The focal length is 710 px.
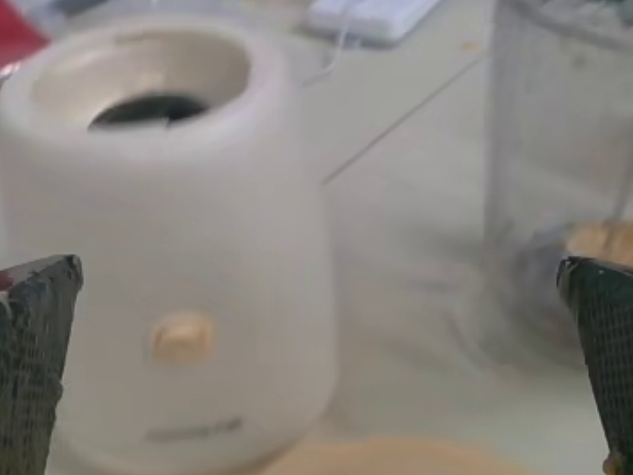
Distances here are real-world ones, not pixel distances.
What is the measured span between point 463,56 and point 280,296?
40.0cm

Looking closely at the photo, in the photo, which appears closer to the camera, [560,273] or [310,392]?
[560,273]

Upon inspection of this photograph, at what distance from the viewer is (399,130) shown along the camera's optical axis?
493mm

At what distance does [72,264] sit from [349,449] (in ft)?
0.65

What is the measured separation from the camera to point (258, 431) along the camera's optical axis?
26.9 centimetres

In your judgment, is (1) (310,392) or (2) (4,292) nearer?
(2) (4,292)

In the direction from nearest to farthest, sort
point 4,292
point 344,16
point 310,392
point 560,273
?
point 4,292 < point 560,273 < point 310,392 < point 344,16

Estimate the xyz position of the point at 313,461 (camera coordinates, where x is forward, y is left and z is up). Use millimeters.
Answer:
(268, 1, -85)

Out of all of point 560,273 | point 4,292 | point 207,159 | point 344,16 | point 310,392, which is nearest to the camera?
point 4,292

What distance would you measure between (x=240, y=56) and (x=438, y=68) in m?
0.34

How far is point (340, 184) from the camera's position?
443 millimetres

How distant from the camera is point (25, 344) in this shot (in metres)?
0.07

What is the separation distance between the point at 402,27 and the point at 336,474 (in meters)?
0.42

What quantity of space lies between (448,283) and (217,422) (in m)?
0.16

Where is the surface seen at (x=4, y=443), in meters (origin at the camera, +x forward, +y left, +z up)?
(0.067, 0.031, -0.021)

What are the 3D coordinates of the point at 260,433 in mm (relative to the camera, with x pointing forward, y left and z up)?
(270, 22, -76)

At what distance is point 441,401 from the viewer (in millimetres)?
313

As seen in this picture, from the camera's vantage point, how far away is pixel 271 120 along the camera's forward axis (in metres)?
0.23

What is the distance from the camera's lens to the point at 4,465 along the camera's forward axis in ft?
0.22

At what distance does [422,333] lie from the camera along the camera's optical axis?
1.136ft

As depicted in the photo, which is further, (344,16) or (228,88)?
(344,16)

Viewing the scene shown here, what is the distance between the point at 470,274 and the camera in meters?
0.38
